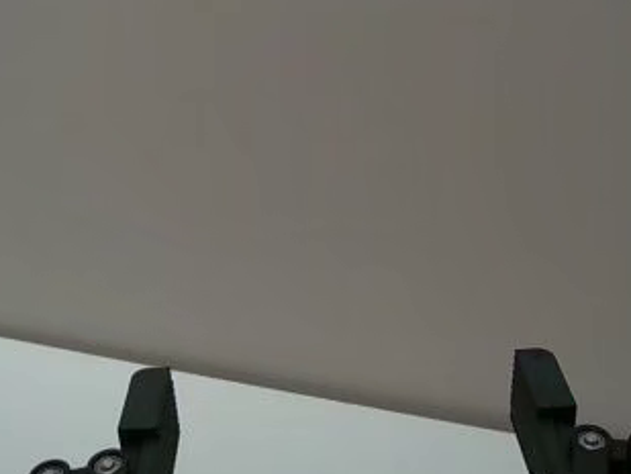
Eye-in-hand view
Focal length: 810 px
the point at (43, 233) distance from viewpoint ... 469 mm.
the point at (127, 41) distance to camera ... 397 mm.
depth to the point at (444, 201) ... 389 mm.
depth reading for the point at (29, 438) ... 421 mm.
